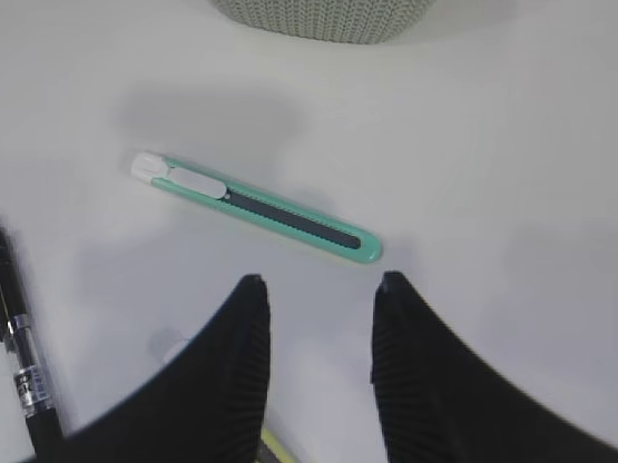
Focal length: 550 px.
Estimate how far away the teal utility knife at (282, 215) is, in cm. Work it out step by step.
Real size ~ 12.9 cm
Endpoints: (135, 160), (381, 253)
Apparent size = sqrt((381 - 135)**2 + (253 - 160)**2) = 263 px
Distance = focal length * real size / apparent size = 550 * 12.9 / 263 = 27.0 cm
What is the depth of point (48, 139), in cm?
28.3
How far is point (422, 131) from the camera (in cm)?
29.6
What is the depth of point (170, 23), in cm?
31.2
